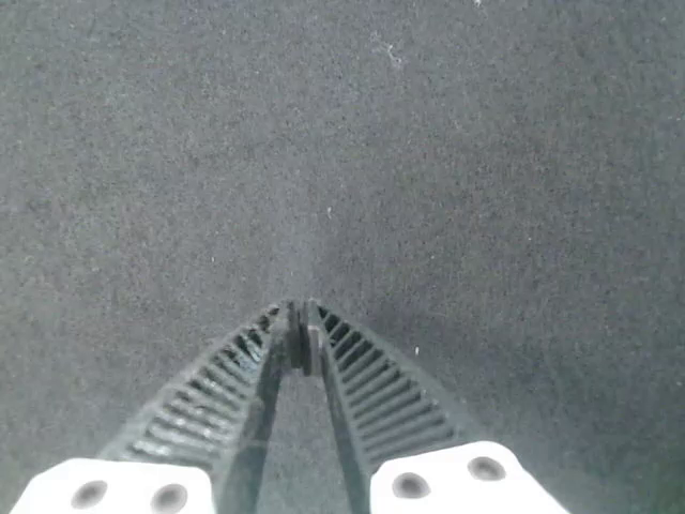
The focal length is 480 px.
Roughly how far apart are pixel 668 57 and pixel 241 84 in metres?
0.123

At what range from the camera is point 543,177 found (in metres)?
0.139

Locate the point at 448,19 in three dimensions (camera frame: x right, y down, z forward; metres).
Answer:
(0.033, -0.068, 0.144)

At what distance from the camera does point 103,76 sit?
15.5 centimetres

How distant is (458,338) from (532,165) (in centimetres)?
5.4

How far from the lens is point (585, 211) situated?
5.40 inches

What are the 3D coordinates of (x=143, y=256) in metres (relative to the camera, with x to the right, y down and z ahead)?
(-0.060, 0.002, 0.151)

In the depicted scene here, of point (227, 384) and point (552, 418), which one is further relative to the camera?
point (552, 418)

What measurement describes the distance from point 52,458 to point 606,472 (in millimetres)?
164

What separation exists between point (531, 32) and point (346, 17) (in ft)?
0.177

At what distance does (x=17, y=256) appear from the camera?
0.157m

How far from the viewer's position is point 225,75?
0.150m

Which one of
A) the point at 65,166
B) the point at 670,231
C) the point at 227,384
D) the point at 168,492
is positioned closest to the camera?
the point at 168,492

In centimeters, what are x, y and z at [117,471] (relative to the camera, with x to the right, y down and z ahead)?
(-3.3, 3.4, 7.5)

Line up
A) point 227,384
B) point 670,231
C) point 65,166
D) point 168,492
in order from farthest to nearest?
1. point 65,166
2. point 670,231
3. point 227,384
4. point 168,492

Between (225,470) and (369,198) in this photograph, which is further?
(369,198)

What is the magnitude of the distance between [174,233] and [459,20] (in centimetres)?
10.6

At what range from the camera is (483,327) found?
139 millimetres

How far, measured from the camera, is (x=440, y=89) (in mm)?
143

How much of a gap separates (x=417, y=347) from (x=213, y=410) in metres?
0.068

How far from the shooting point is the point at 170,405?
0.298 feet

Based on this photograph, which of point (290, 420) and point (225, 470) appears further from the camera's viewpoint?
point (290, 420)

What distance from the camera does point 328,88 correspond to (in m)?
0.147
